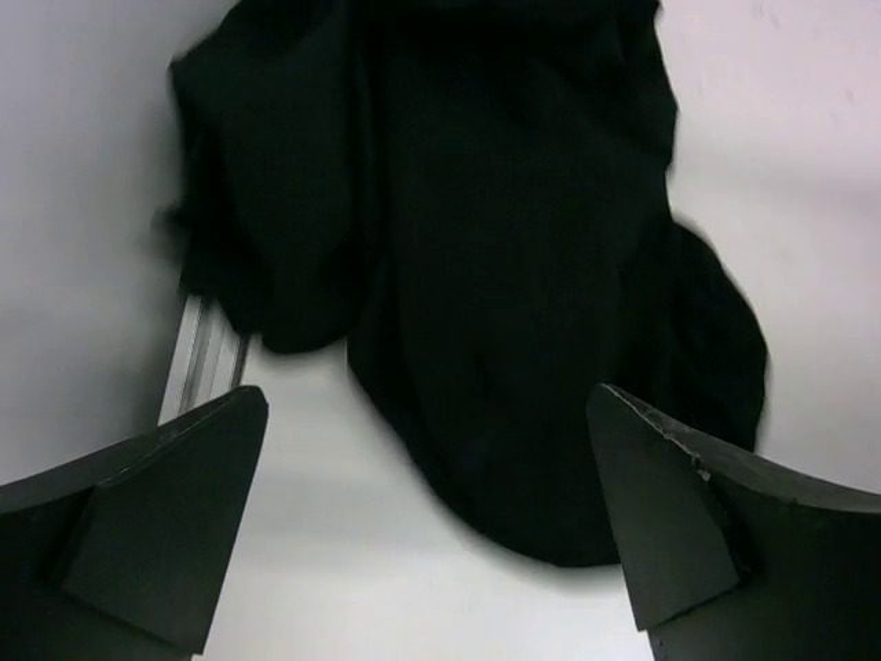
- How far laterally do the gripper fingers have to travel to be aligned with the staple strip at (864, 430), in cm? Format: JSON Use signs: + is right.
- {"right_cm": null}
